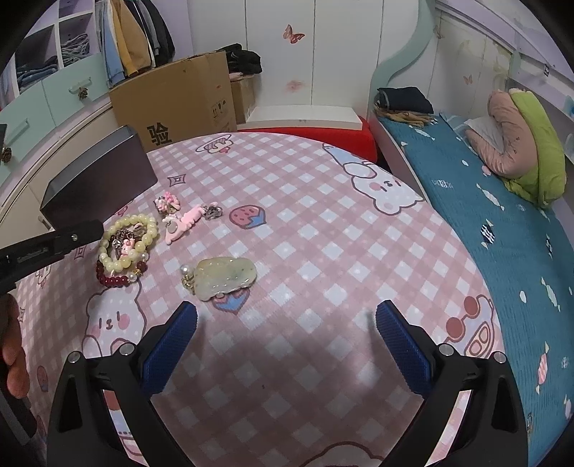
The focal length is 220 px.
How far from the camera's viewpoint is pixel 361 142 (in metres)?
1.079

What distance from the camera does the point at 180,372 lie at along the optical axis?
10.5 cm

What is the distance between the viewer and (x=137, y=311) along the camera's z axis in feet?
0.422

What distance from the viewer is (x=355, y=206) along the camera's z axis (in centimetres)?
18.4

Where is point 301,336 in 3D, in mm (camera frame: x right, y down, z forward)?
(8, 55, 121)

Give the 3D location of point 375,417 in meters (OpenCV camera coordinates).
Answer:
(0.047, 0.097, 0.086)

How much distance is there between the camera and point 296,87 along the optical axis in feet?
3.823

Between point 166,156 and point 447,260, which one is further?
point 166,156

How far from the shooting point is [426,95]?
1.046 metres

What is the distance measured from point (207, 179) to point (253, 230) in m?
0.095

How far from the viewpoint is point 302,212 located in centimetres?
18.2

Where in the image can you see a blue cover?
[484, 215]

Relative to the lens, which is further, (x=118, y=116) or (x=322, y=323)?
(x=118, y=116)

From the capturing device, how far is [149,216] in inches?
7.44

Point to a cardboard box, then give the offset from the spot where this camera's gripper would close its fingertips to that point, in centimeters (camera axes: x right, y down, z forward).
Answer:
(179, 100), offset (-39.1, -53.9, 47.6)

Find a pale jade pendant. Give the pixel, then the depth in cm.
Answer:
(222, 277), 13.6 cm

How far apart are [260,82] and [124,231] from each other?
54.87 inches

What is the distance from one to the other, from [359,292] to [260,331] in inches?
2.62

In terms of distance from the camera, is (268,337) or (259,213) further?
(259,213)

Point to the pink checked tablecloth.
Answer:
(322, 232)

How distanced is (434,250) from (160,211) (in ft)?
0.805
